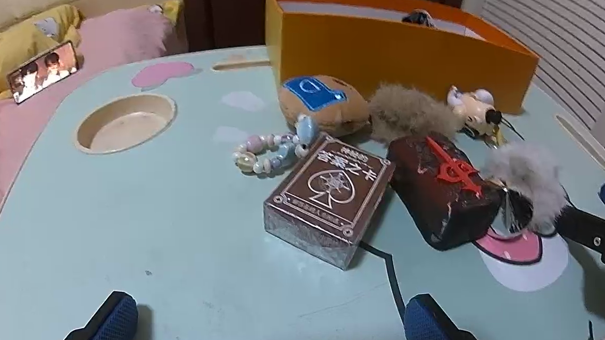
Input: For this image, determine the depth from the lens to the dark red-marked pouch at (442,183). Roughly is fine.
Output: ~13 centimeters
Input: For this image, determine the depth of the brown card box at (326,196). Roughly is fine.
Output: ~13 centimeters
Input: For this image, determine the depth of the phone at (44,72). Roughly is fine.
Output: ~47 centimeters
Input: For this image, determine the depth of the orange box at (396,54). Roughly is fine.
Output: ~19 centimeters
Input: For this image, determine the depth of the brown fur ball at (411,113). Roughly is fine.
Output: ~16 centimeters
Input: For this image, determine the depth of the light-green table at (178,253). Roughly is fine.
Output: ~13 centimeters
